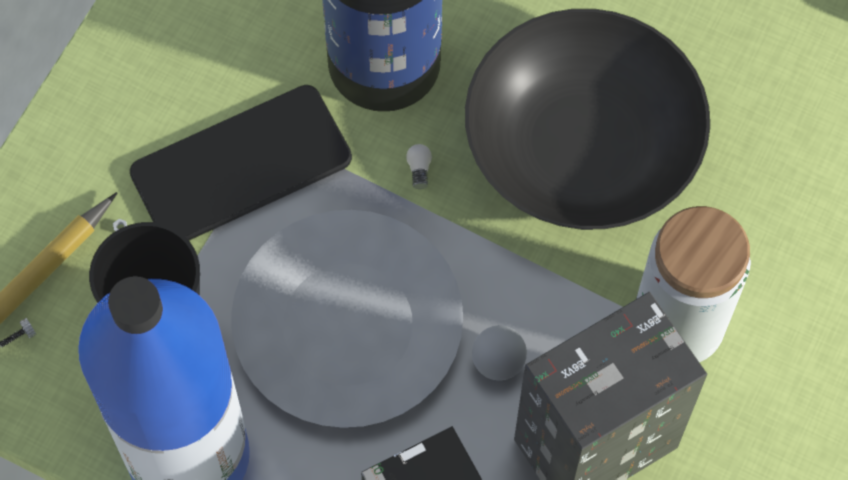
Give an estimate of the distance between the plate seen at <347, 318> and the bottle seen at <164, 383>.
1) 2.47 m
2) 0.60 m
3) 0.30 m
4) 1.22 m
3) 0.30 m
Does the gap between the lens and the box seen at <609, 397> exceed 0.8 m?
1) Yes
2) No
1) Yes
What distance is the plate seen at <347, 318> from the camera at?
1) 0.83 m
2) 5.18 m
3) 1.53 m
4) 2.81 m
3) 1.53 m
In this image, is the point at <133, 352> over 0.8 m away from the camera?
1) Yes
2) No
1) Yes
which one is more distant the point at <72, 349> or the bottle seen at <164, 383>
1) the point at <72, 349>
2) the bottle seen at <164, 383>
1) the point at <72, 349>
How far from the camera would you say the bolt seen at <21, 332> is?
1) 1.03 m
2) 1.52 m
2) 1.52 m
